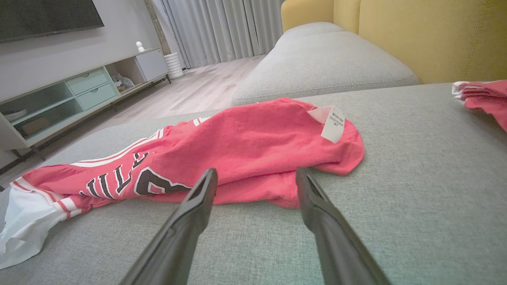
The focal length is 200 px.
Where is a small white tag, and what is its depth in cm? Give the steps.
Position in the image: (328, 115)
Edges: (322, 107), (339, 138)
Size in pixels = √((339 - 322)² + (138 - 107)²) = 35 px
Actual size ≈ 4.0 cm
Distance = focal length × actual size / size in pixels = 200 × 4.0 / 35 = 22.9 cm
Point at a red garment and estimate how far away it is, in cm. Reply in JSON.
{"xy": [259, 139], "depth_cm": 20.1}
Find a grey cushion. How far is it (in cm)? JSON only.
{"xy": [420, 199], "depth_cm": 15.4}
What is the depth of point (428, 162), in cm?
18.0
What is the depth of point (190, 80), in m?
2.767
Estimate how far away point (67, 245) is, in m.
0.201
